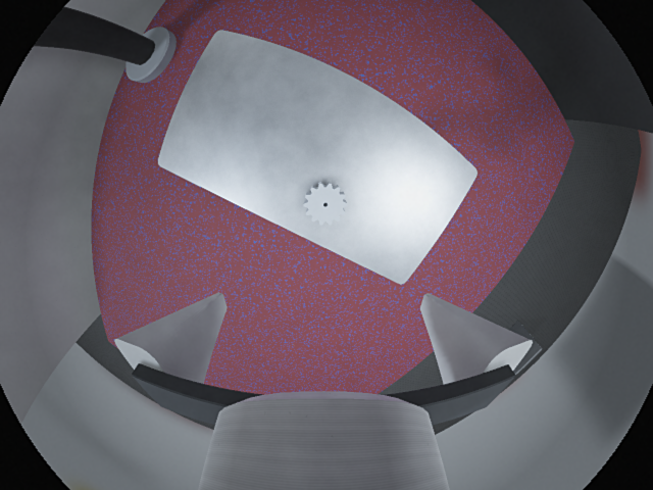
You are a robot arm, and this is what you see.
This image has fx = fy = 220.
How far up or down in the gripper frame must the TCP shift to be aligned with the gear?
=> 0.017 m up
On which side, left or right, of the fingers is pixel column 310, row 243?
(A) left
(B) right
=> A
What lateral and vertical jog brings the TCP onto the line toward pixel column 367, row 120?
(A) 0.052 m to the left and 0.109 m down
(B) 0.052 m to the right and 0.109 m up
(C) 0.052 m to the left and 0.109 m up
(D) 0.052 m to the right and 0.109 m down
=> B
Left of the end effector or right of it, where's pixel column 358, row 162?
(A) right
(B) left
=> A
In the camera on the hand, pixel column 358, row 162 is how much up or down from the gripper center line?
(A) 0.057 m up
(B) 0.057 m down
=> A
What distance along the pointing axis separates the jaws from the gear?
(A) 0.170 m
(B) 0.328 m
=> A
